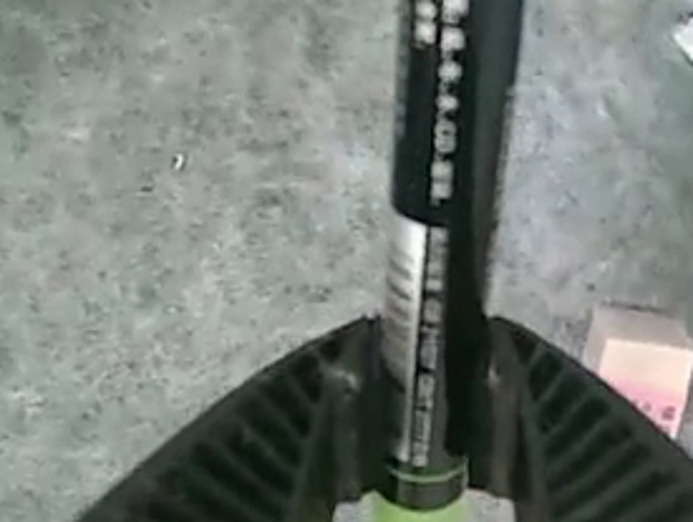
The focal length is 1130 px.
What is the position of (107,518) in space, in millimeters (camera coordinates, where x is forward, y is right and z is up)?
(101, -20, -21)

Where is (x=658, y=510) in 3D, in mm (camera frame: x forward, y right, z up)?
(101, 28, -23)

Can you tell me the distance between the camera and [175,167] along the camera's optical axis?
193mm

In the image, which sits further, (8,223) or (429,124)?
(8,223)

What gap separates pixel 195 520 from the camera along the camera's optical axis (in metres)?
0.102

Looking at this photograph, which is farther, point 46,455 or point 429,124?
point 46,455

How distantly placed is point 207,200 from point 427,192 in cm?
8.7

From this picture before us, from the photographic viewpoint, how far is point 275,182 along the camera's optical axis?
0.632ft

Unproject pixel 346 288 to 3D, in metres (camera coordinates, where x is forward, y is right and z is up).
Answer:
(0.198, 0.000, -0.005)

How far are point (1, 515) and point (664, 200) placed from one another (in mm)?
130

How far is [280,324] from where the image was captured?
0.659 feet

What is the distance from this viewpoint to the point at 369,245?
0.195 meters

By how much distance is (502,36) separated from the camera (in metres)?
0.104

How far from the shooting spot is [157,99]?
19.0 centimetres

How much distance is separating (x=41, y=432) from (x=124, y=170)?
1.99 inches

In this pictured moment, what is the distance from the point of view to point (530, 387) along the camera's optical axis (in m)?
0.122

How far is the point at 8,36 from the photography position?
0.189 meters
